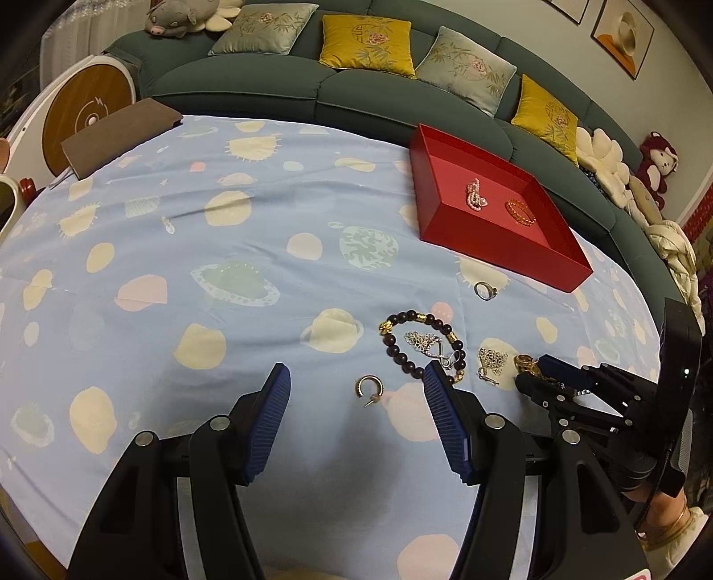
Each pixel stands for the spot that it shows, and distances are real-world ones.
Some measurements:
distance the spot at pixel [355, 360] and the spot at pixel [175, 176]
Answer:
28 centimetres
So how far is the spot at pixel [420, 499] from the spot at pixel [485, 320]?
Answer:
16 centimetres
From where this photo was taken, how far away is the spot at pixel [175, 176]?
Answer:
24 centimetres
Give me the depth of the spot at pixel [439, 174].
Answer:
37 centimetres
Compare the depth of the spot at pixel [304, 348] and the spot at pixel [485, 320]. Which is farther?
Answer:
The spot at pixel [485, 320]
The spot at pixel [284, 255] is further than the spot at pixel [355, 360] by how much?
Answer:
3 centimetres
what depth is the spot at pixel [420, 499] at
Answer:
13 centimetres
